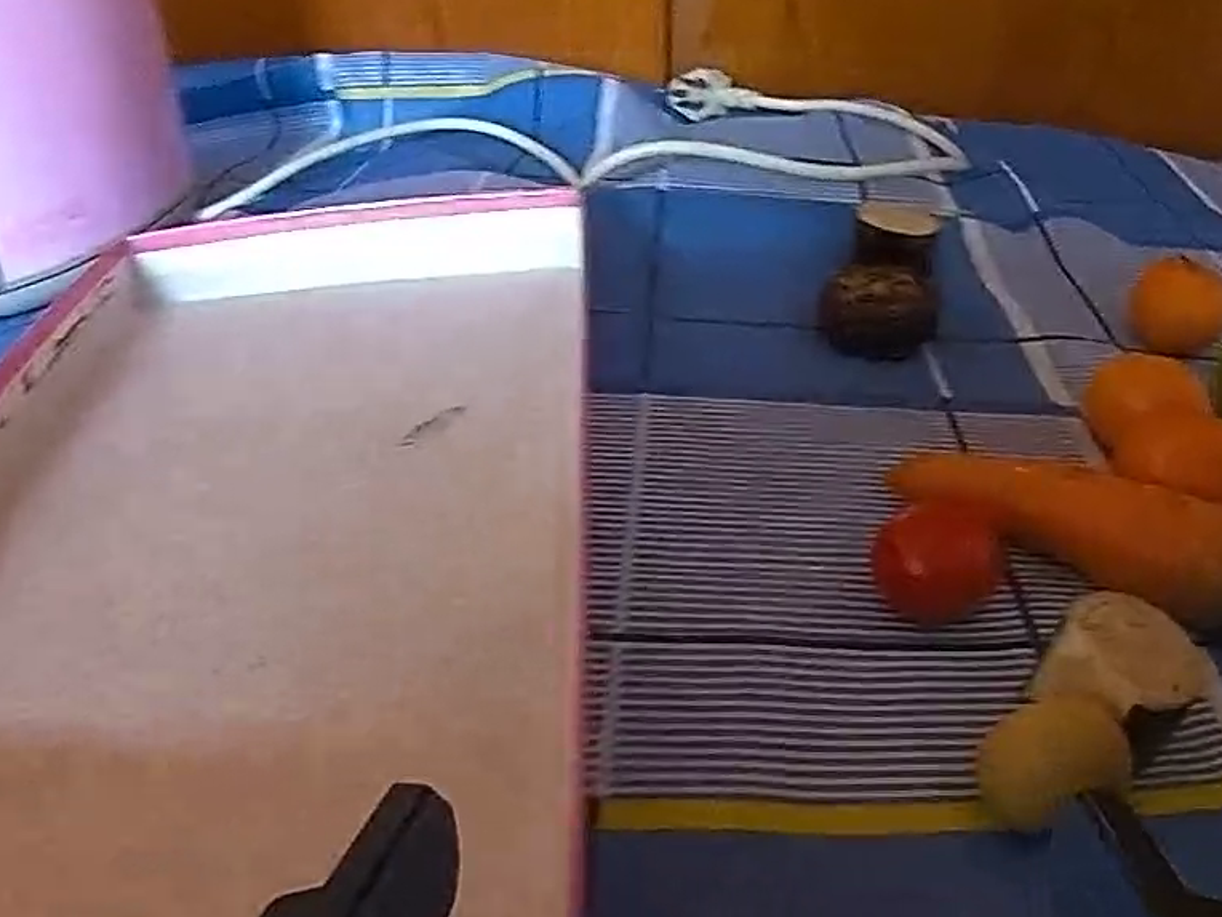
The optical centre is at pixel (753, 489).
> Camera-frame coordinates of the carrot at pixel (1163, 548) (x right, y down, z forward), in cm?
[9.7, 0.4, 21.8]
> Please provide the camera-relative position of the pink kettle as an (x, y, z) triple in cm, using the convention x right, y down, z forward.
[-29.8, -17.1, 30.4]
